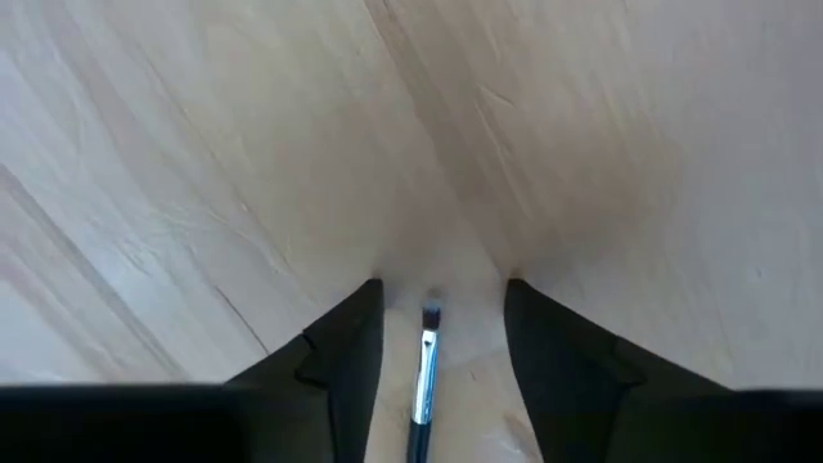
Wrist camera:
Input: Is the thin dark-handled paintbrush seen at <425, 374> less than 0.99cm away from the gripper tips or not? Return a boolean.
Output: false
